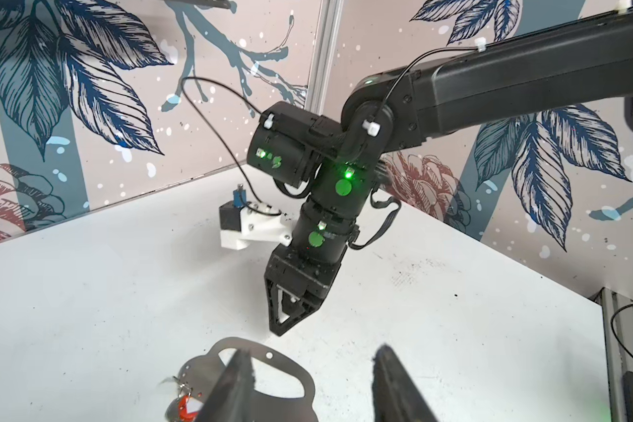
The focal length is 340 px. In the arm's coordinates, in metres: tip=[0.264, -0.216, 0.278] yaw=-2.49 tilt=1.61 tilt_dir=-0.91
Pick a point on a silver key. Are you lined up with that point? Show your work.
Silver key: at (172, 413)
Going straight down, the gripper lands: below the picture
Gap right in the picture ≈ -0.089 m
Gap up in the picture ≈ 0.139 m
Picture right, in the arm's axes = (cos(yaw), sin(yaw)) = (cos(-2.49), sin(-2.49)) = (-0.795, -0.606)
Picture up, in the arm's axes = (-sin(yaw), cos(yaw)) = (0.606, -0.795)
Move = gap right × picture right + gap up × picture up = -0.089 × (-0.795, -0.606) + 0.139 × (0.606, -0.795) = (0.155, -0.057) m
Target = tip + move = (0.264, -0.216) + (0.155, -0.057) = (0.419, -0.273) m
Distance to move = √(0.155² + (-0.057)²) = 0.165 m
Lined up (within 0.02 m)? 0.165 ≥ 0.02, so no
